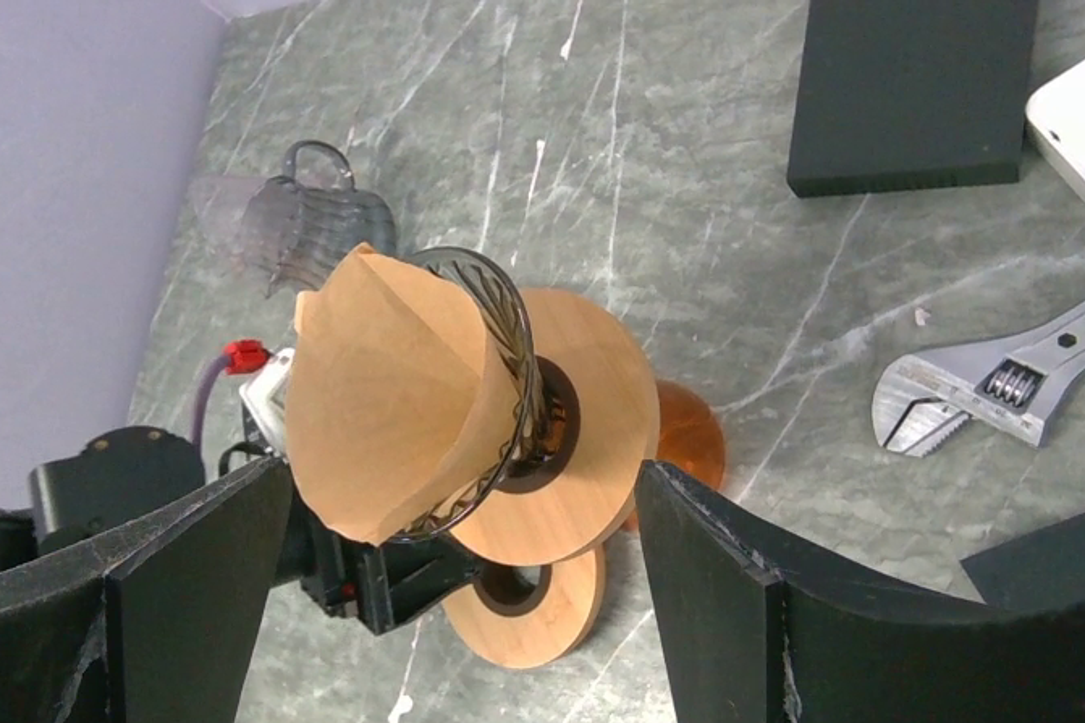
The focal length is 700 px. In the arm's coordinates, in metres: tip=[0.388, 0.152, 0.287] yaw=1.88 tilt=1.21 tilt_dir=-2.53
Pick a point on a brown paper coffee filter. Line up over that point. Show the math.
Brown paper coffee filter: pixel (398, 388)
Going straight down, the gripper lands at: (807, 521)
Offset right in the picture ≈ -0.113 m
Offset up in the picture ≈ 0.051 m
Picture right, in the arm's axes = (cos(yaw), sin(yaw)) = (cos(1.88), sin(1.88)) = (-0.304, 0.953)
Picture up, in the arm's axes = (-sin(yaw), cos(yaw)) = (-0.953, -0.304)
Move = offset right × picture right + offset up × picture up = -0.113 × (-0.304, 0.953) + 0.051 × (-0.953, -0.304) = (-0.014, -0.123) m
New position = tip + move = (0.388, 0.152) + (-0.014, -0.123) = (0.374, 0.029) m
Distance to move = √((-0.014)² + (-0.123)²) = 0.124 m
Lined up to begin with (within 0.02 m)? 0.124 ≥ 0.02, so no
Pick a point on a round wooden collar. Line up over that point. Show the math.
Round wooden collar: pixel (521, 634)
Going straight down, the gripper lands at: (807, 521)
Offset right in the picture ≈ -0.162 m
Offset up in the picture ≈ -0.064 m
Picture right, in the arm's axes = (cos(yaw), sin(yaw)) = (cos(1.88), sin(1.88)) = (-0.304, 0.953)
Picture up, in the arm's axes = (-sin(yaw), cos(yaw)) = (-0.953, -0.304)
Move = offset right × picture right + offset up × picture up = -0.162 × (-0.304, 0.953) + (-0.064) × (-0.953, -0.304) = (0.110, -0.135) m
New position = tip + move = (0.388, 0.152) + (0.110, -0.135) = (0.498, 0.017) m
Distance to move = √(0.110² + (-0.135)²) = 0.174 m
Lined up to begin with (within 0.02 m)? 0.174 ≥ 0.02, so no
